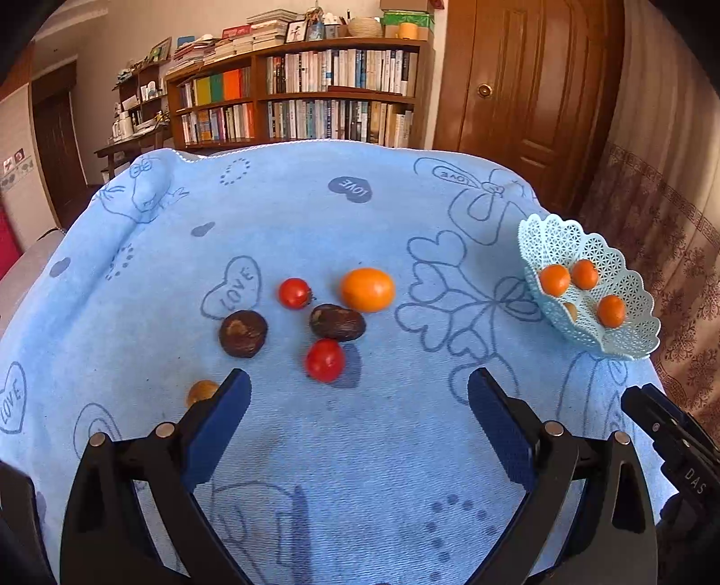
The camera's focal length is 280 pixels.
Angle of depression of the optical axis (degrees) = 48
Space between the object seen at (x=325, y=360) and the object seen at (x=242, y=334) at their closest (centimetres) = 3.7
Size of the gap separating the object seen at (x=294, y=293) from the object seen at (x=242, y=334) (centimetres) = 2.7
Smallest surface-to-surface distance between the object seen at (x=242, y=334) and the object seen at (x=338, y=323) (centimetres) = 3.4
